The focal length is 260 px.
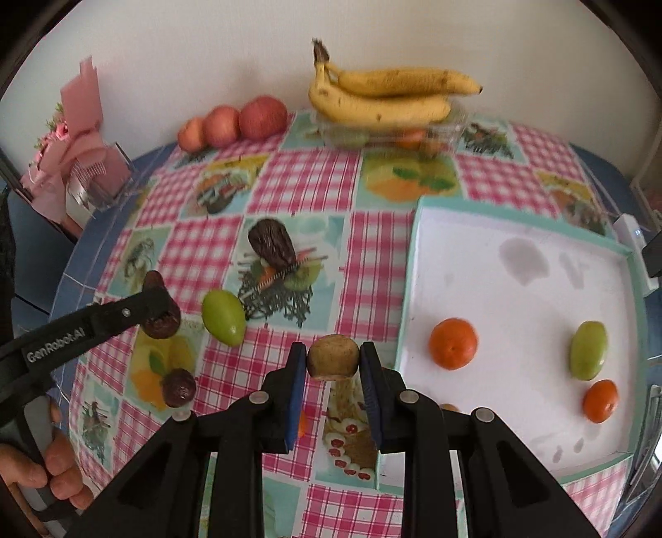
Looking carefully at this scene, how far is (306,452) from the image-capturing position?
0.541ft

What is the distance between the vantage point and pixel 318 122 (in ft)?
0.81

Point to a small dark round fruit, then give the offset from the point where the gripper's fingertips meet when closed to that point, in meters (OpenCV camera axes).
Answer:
(178, 388), offset (-0.130, 0.053, 0.048)

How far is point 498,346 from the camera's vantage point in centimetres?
16.4

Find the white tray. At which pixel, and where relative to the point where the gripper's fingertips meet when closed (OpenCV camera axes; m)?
[516,289], offset (0.160, -0.032, 0.047)

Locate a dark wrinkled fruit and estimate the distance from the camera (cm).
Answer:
(271,248), 22.1 cm

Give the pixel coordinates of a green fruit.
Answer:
(587, 349)

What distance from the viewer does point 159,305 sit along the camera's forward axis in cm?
13.9

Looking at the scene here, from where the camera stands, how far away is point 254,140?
1.151 feet

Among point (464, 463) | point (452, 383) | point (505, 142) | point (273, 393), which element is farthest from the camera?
point (505, 142)

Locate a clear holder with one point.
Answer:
(82,164)

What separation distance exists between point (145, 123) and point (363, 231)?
60.1 centimetres

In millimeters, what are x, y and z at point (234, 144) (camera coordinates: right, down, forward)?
(-163, -240, 366)

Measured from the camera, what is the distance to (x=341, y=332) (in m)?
0.20

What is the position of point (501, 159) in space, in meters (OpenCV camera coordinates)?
(0.227, -0.165, 0.250)

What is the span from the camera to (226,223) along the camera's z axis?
0.905 ft

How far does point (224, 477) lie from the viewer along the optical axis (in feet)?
0.14

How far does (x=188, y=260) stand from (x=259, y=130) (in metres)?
0.22

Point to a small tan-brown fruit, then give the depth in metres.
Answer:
[332, 356], 0.111 metres

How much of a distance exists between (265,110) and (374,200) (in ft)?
0.76

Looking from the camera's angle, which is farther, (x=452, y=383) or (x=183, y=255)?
(x=183, y=255)

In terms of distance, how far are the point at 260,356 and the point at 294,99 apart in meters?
0.41

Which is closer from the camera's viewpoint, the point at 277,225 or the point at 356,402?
the point at 356,402
